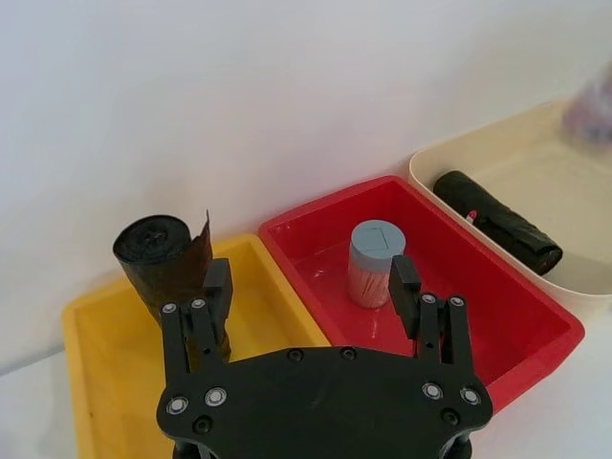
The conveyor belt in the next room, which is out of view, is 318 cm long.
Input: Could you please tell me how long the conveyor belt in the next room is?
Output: The conveyor belt in the next room is 318 cm long.
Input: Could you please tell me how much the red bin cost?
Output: I'm sorry, but the photo doesn't show how much the red bin cost.
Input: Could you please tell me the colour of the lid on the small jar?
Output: The lid on the small jar is grey.
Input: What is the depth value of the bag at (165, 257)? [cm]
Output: 23.0 centimeters
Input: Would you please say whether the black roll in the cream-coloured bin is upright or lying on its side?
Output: Lying on its side.
